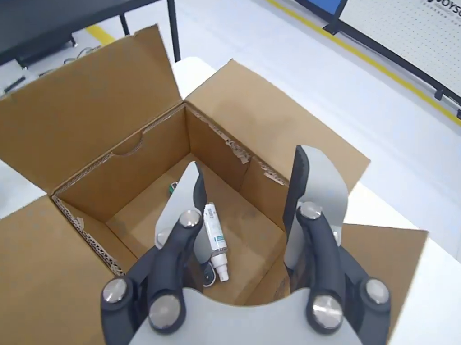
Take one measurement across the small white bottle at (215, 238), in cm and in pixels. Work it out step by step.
Physical size ≈ 13.0 cm
Edge pixels: (209, 202), (223, 281)
Size in the image = √((223 − 209)² + (281 − 202)²) = 80 px
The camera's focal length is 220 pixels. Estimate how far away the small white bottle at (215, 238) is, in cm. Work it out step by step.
Depth = focal length × physical size ÷ size in the image = 220 × 13.0 ÷ 80 = 35.8 cm
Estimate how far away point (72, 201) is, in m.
0.298
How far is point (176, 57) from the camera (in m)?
0.796
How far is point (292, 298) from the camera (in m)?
0.061
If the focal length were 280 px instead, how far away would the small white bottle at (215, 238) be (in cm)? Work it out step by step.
Depth = focal length × physical size ÷ size in the image = 280 × 13.0 ÷ 80 = 45.5 cm
